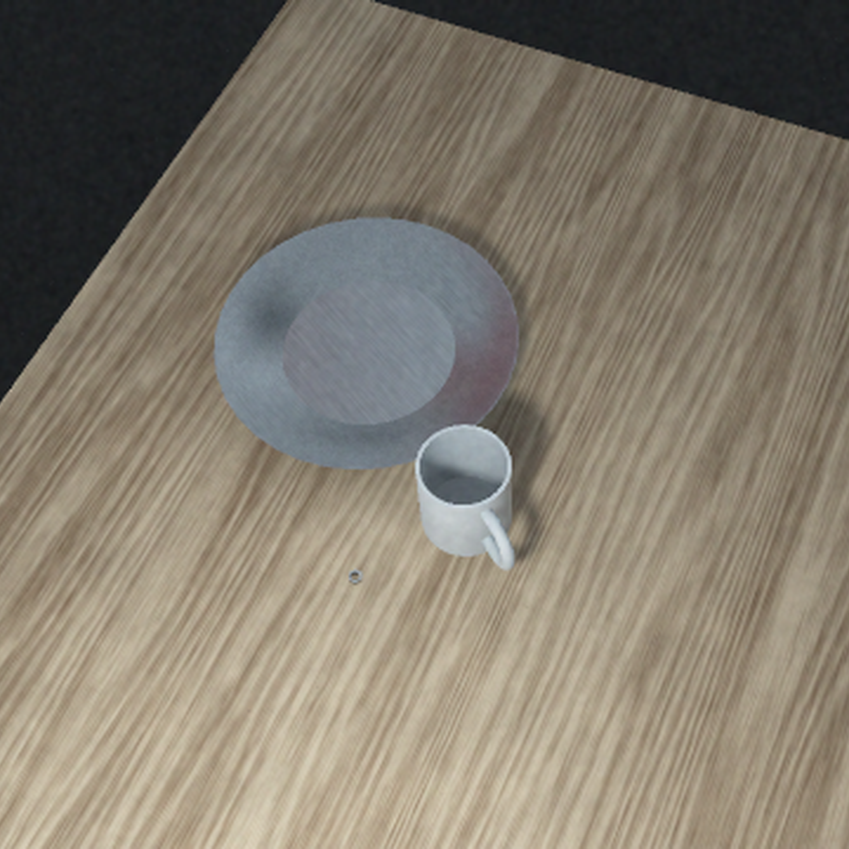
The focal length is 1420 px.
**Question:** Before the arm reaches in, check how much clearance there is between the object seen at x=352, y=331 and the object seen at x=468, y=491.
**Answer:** 1.3 cm

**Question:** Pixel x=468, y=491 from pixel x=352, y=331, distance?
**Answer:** 18.1 cm

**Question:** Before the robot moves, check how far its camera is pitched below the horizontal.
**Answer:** 59°

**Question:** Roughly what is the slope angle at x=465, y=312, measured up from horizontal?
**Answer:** 20°

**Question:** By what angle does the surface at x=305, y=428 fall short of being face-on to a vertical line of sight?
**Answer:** 22°

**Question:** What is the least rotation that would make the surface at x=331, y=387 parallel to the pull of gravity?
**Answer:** 90°

